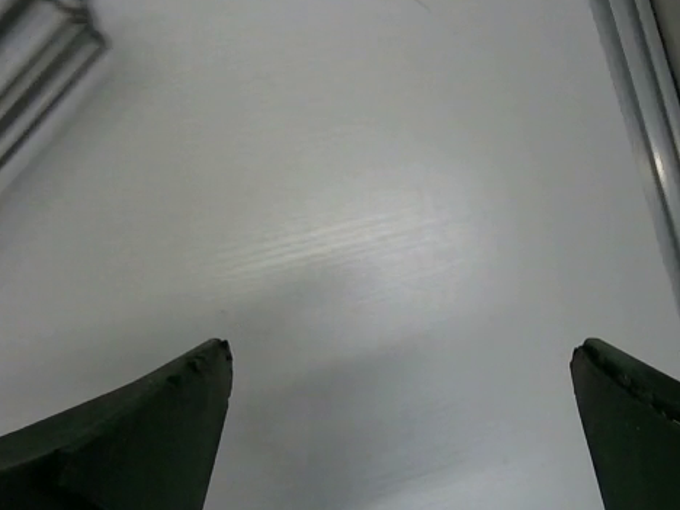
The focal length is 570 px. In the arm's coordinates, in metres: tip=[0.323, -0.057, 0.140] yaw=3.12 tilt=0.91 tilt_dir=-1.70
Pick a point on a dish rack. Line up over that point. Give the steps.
Dish rack: pixel (21, 45)
Spot straight below the gripper: (362, 323)
Offset right in the image ≈ -0.167 m
Offset up in the image ≈ 0.137 m
Image right, in the arm's axes = (cos(yaw), sin(yaw)) = (cos(3.12), sin(3.12)) = (-1.000, 0.022)
Image up, in the arm's axes = (-sin(yaw), cos(yaw)) = (-0.022, -1.000)
Move = offset right × image right + offset up × image up = -0.167 × (-1.000, 0.022) + 0.137 × (-0.022, -1.000) = (0.164, -0.141) m
Target = tip + move = (0.323, -0.057) + (0.164, -0.141) = (0.487, -0.198) m
Distance to move = √(0.164² + (-0.141)²) = 0.216 m
Lined up already (within 0.02 m)? 0.216 ≥ 0.02, so no
